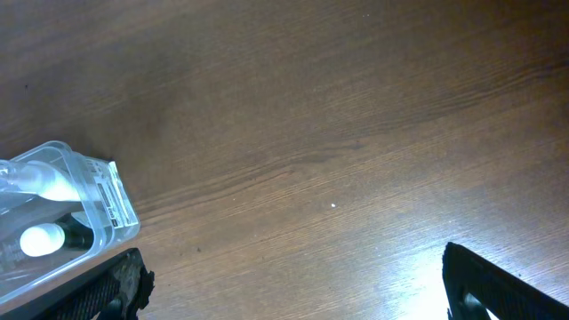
| remaining TCP advance to the white cap near 42,239 (centimetres) | 14.9 |
| left/right shift for the white cap near 42,239 (centimetres; use signs: + is right) | -23.7 |
